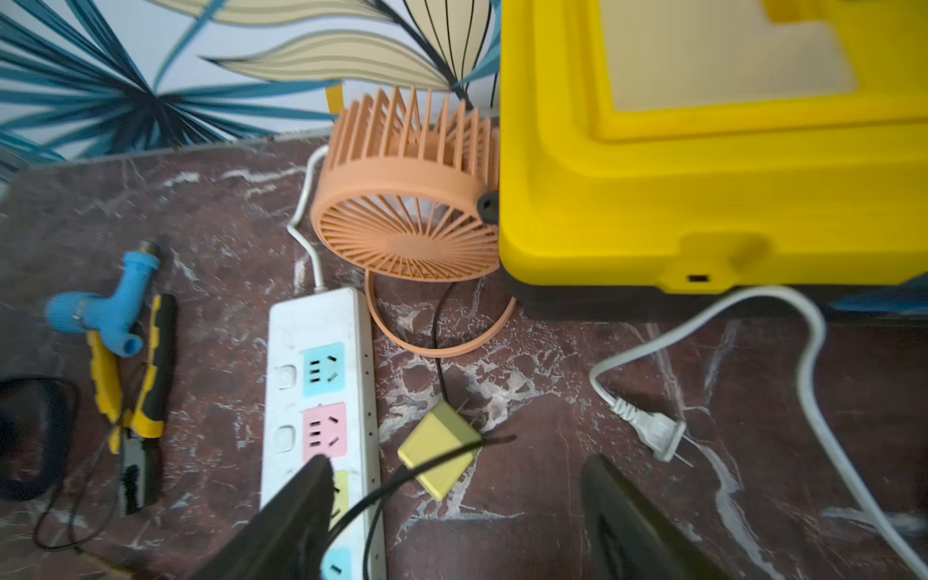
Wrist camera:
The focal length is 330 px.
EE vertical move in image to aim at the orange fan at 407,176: up
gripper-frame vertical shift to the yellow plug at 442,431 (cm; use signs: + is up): -10.1
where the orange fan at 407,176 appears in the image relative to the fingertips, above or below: above
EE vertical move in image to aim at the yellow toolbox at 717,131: up
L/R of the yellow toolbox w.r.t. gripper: right
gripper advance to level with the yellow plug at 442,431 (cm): 10.1
